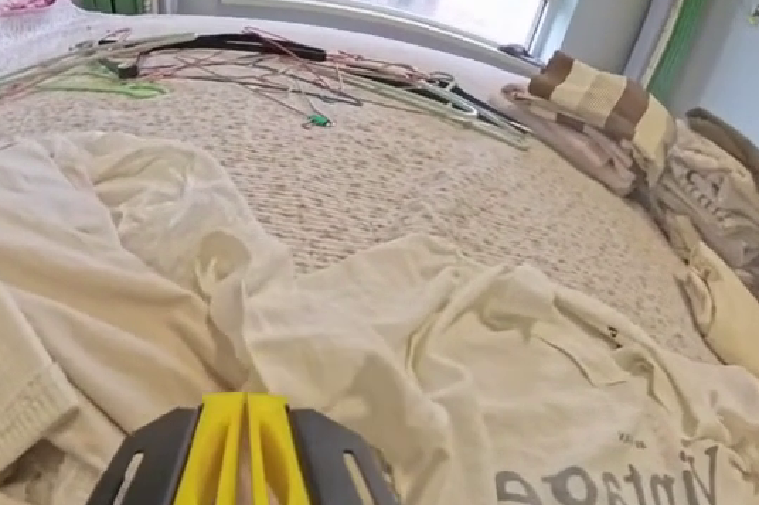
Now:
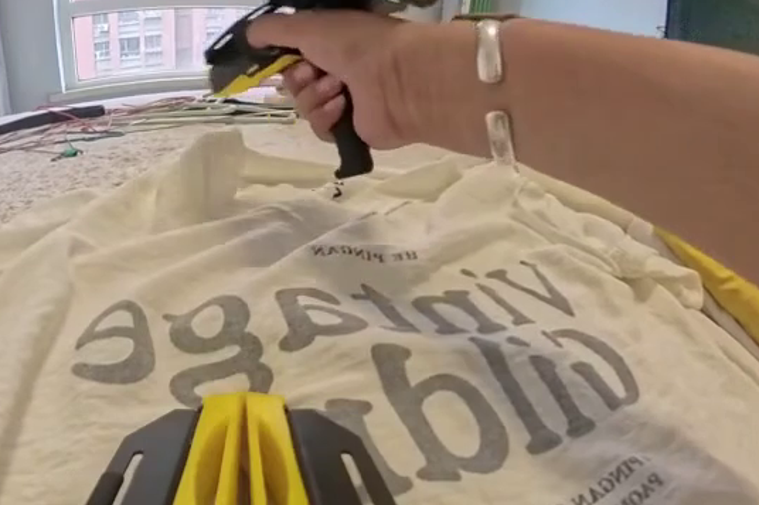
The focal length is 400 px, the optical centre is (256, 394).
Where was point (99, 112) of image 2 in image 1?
[316, 54]
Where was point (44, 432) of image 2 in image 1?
out of view
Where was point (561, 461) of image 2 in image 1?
out of view
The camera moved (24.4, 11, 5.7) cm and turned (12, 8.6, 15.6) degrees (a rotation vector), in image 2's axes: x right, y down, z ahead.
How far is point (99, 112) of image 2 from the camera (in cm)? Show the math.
In image 1: (316, 54)
Lens distortion: too large to triangulate
Estimated depth: about 86.2 cm
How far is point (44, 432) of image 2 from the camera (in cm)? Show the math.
In image 1: out of view, so can't triangulate
Estimated depth: about 16.5 cm
